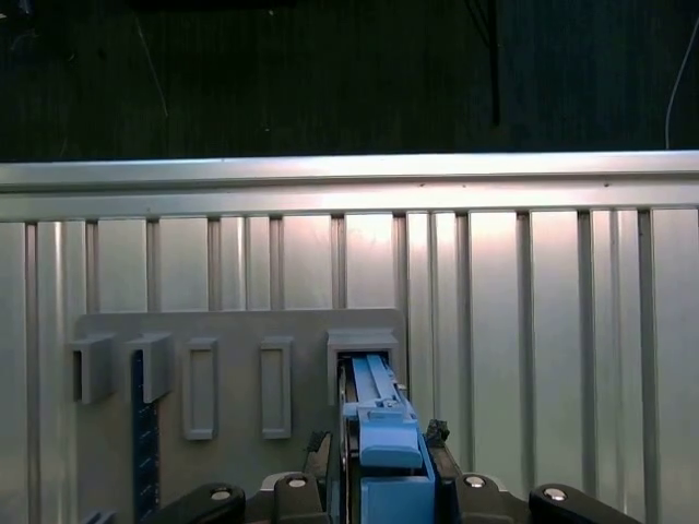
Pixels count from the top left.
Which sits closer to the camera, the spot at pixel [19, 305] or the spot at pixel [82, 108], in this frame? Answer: spot at pixel [19, 305]
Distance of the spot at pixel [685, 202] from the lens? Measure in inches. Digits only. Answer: 10.9
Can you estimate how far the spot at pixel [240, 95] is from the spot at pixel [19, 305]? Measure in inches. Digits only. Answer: 36.1
